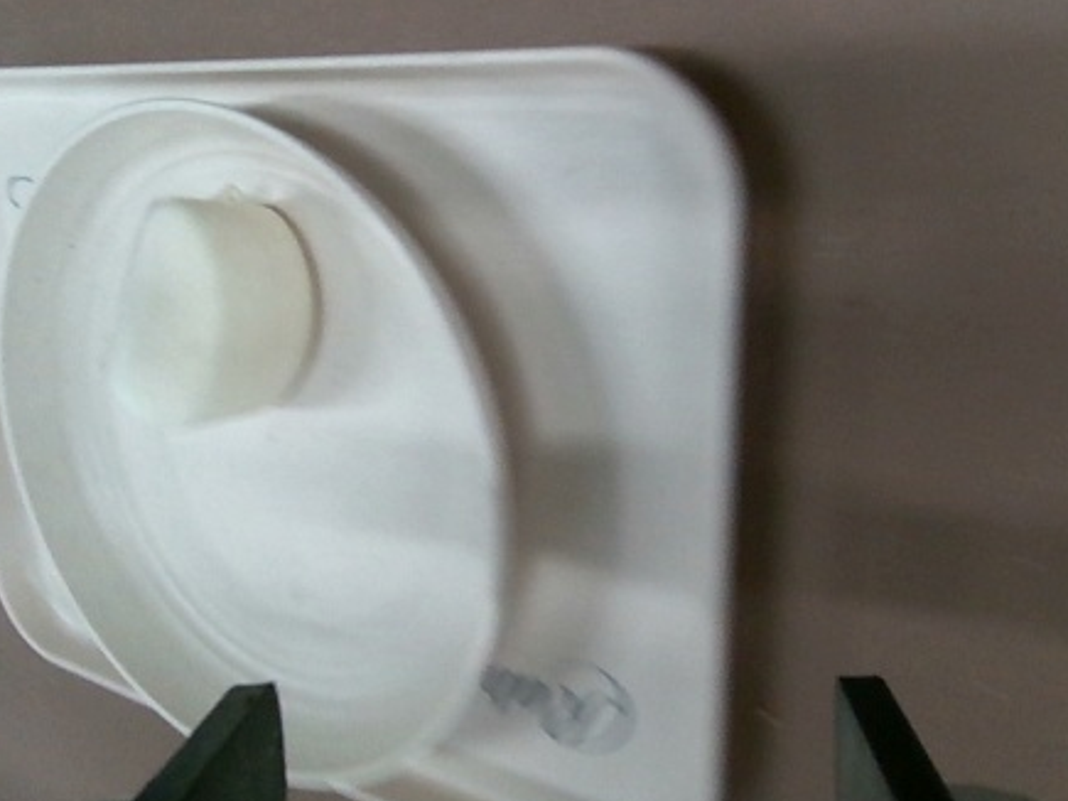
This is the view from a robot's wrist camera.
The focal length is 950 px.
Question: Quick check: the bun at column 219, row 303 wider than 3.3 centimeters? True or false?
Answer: true

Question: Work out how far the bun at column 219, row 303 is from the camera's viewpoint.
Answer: 24.5 centimeters

